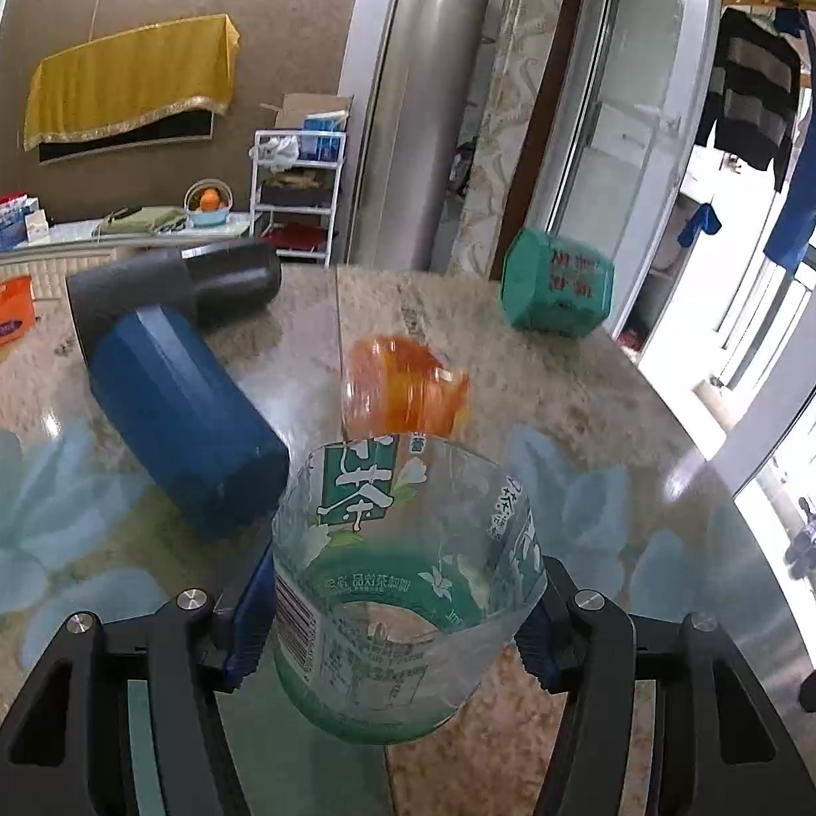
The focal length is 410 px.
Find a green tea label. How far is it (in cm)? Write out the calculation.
Location: (358, 483)
Edges: (323, 479), (391, 484)
Apparent span = √((391 − 323)² + (484 − 479)²) = 68 px
Actual span ≈ 1.9 cm
Depth = focal length × actual span / apparent span = 410 × 1.9 / 68 = 11.5 cm
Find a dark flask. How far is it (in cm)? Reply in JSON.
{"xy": [192, 285], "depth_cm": 26.3}
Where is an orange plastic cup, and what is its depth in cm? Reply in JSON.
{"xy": [399, 389], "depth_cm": 20.8}
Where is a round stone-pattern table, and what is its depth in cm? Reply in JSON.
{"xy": [639, 439], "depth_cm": 30.5}
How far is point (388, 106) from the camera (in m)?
1.15
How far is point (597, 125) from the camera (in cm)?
106.9
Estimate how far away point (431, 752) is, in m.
0.12
